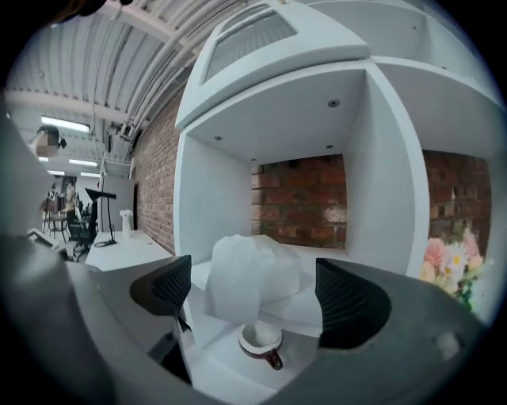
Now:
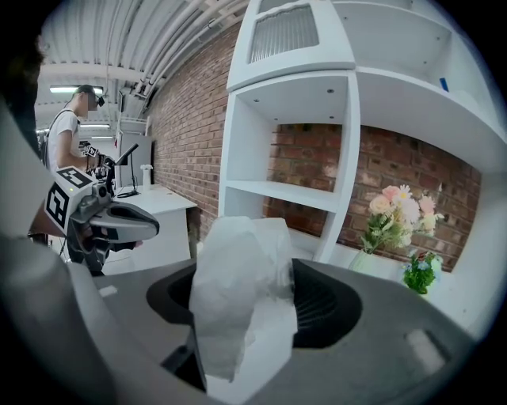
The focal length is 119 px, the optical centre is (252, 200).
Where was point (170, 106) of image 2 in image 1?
[151, 149]
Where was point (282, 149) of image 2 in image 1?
[267, 194]
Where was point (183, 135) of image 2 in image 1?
[161, 180]
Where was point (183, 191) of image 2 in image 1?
[163, 241]
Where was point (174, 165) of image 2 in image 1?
[154, 212]
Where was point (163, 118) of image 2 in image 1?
[145, 160]
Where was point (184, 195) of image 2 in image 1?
[164, 246]
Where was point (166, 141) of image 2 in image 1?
[147, 185]
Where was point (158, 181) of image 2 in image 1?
[140, 227]
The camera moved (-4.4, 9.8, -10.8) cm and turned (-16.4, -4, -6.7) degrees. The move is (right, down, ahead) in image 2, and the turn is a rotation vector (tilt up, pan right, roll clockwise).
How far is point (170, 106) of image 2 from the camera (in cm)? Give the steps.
Same point in image 1: (151, 149)
Lens distortion: too large to triangulate
Depth by eye: about 112.6 cm
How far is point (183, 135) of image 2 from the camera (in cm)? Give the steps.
Same point in image 1: (161, 180)
Lens distortion: too large to triangulate
Depth by eye: about 97.2 cm
